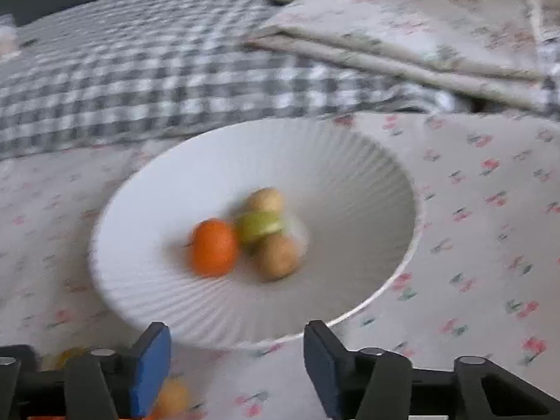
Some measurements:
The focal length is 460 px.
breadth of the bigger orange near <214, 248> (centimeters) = 3
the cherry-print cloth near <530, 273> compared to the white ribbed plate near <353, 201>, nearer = cherry-print cloth
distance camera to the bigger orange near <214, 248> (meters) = 0.28
